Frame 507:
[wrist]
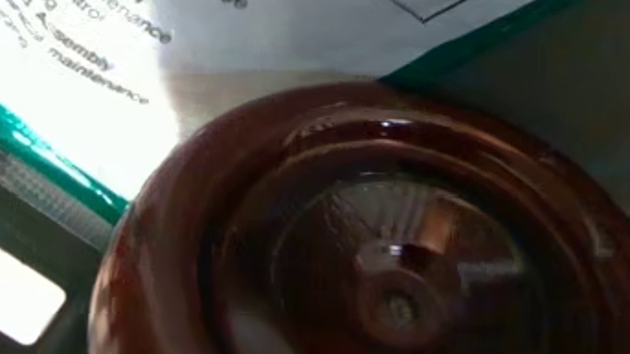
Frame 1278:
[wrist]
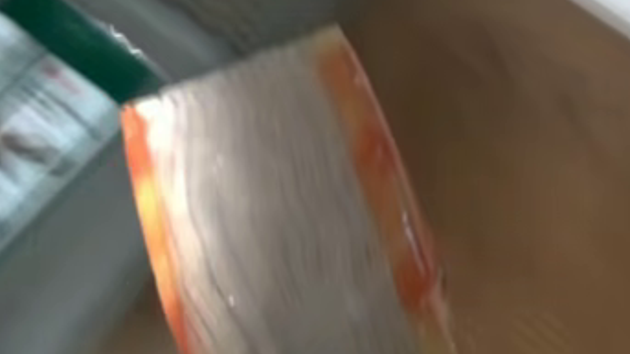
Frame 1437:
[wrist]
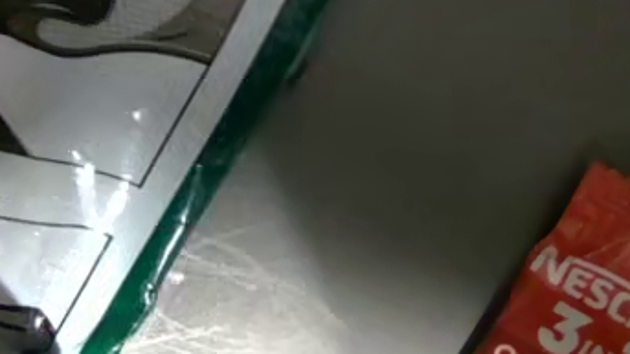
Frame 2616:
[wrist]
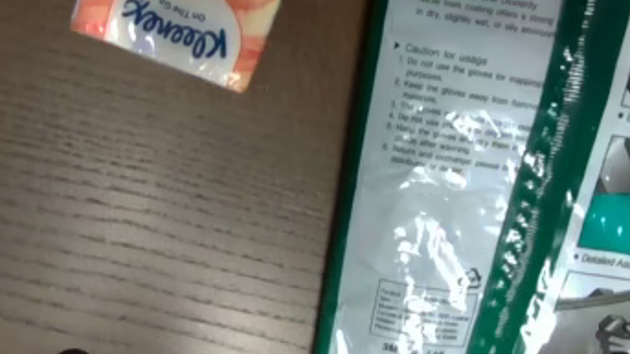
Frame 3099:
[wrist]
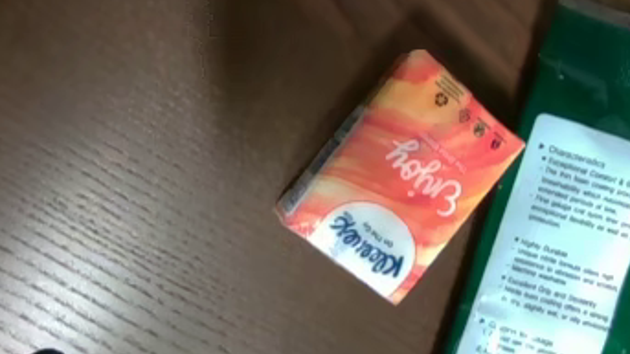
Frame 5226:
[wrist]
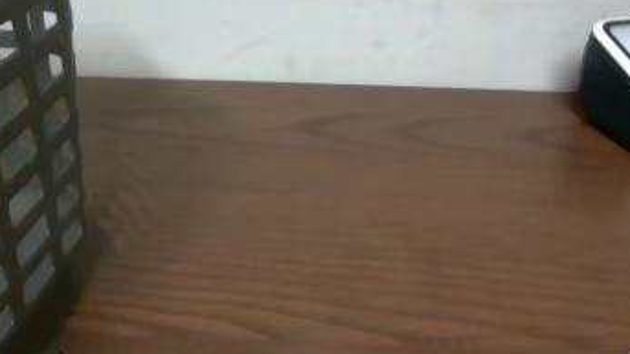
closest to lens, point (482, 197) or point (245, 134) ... point (482, 197)
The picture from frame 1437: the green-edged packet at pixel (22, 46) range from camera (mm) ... 84
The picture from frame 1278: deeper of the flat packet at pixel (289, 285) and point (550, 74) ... point (550, 74)
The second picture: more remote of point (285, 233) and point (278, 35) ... point (278, 35)
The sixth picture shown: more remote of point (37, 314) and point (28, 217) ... point (37, 314)
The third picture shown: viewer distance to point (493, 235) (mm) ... 96
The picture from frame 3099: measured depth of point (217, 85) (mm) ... 215
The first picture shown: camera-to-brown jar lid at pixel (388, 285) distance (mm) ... 75
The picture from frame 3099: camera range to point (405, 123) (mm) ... 199
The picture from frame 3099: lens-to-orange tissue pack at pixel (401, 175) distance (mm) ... 201
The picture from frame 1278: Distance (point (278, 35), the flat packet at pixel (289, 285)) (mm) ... 469
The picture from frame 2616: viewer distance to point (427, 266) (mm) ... 199
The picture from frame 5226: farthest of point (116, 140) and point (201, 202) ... point (116, 140)
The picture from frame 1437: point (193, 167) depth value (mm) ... 91
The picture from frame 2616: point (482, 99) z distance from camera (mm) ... 179
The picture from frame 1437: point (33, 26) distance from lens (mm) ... 83
